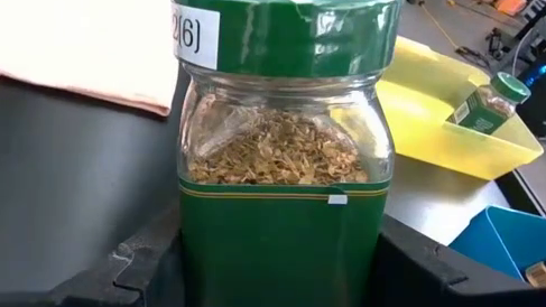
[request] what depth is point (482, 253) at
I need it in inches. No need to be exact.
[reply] 13
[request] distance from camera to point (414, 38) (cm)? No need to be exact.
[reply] 330
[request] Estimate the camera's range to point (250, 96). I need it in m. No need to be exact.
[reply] 0.07
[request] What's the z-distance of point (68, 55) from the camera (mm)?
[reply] 342
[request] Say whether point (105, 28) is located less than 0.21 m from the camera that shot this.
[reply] no
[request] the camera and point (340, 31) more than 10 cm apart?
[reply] no
